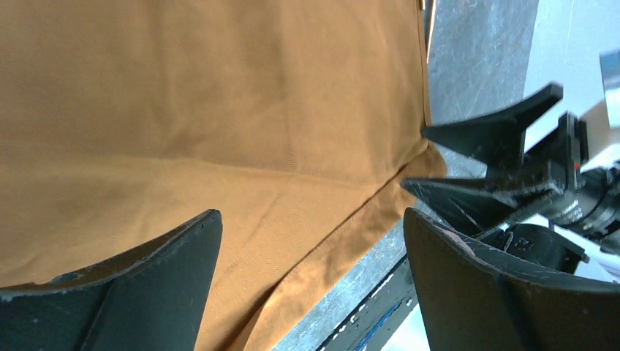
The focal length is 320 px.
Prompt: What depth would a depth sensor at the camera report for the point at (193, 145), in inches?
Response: 6.8 inches

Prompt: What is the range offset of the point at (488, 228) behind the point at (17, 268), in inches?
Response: 5.1 inches

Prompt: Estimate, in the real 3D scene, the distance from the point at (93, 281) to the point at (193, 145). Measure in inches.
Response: 4.5 inches

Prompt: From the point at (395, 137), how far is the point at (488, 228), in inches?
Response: 4.6 inches

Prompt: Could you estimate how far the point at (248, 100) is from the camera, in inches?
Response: 7.5 inches

